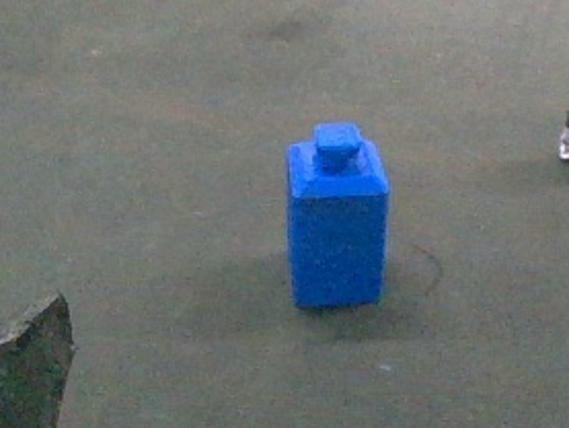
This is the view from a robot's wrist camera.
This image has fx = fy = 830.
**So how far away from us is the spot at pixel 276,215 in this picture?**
It's roughly 49.1 centimeters from the lens.

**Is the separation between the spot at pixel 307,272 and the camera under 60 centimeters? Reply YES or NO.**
YES.

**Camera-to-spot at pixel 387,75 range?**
Approximately 65.1 centimeters.

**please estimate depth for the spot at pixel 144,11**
It's about 76.4 centimeters away.

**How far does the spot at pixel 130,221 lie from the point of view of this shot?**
Close to 49.1 centimeters.

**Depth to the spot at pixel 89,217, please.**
It's 49.4 centimeters away.

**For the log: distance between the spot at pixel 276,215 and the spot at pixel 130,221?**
Just about 8.4 centimeters.

